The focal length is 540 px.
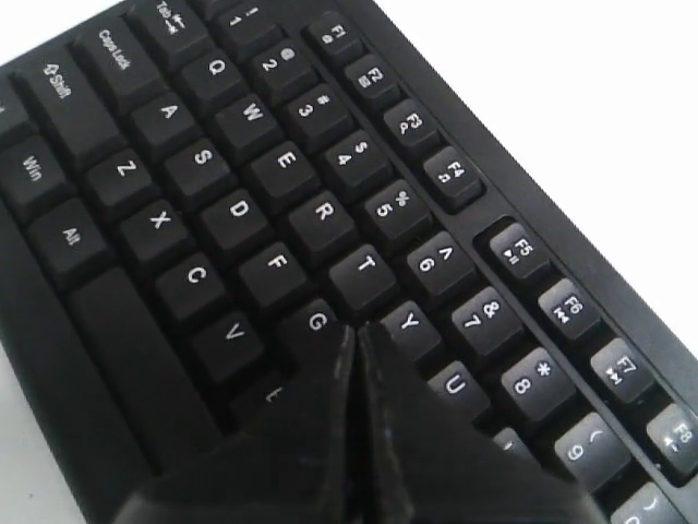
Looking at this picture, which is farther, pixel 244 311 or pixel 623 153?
pixel 623 153

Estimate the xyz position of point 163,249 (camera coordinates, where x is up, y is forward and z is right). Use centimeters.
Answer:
(-0.2, 14.3, -4.9)

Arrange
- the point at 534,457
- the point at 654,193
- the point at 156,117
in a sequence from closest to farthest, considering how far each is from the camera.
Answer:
1. the point at 534,457
2. the point at 156,117
3. the point at 654,193

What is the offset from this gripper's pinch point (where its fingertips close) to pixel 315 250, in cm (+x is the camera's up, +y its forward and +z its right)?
(3.1, 2.3, -1.0)

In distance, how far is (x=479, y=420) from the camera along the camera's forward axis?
5.16 inches

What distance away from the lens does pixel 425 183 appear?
5.95 inches

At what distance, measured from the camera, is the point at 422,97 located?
16.0 cm

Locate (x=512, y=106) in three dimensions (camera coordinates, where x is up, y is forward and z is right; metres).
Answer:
(0.046, 0.186, 0.056)

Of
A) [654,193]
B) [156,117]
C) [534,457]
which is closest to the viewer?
[534,457]

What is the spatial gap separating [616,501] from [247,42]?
157 millimetres

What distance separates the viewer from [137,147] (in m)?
0.155

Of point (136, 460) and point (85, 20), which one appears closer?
point (136, 460)

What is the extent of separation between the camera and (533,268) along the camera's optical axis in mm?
142

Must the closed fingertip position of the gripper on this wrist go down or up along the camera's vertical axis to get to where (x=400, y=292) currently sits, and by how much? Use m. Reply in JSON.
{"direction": "up", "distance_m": 0.020}

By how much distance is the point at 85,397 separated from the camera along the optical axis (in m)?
0.135

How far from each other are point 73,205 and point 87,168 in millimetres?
12

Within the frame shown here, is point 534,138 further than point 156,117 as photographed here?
Yes

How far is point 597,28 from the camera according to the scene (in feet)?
0.651

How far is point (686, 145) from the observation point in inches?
7.27

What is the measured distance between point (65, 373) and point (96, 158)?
59 mm

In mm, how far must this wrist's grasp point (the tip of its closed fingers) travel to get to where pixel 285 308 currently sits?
31

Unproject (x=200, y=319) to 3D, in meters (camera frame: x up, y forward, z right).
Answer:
(-0.020, 0.138, -0.038)

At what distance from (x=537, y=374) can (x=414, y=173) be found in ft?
0.204

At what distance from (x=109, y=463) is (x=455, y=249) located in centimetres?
10.1

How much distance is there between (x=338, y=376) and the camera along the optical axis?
0.091 m

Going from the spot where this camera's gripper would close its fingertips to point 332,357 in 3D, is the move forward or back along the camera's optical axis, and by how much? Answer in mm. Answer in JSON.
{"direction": "back", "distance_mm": 23}

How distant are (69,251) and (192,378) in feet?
0.157
